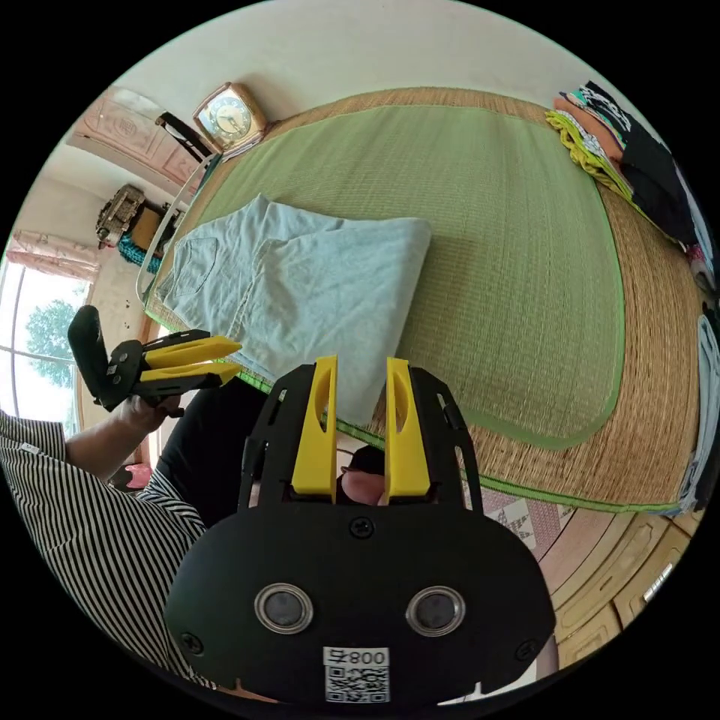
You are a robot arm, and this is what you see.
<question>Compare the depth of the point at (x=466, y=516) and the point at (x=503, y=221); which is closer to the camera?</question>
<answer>point at (x=466, y=516)</answer>
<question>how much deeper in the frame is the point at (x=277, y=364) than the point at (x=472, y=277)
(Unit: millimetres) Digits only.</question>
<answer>61</answer>
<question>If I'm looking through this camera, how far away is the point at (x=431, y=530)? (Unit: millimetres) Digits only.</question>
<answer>43</answer>
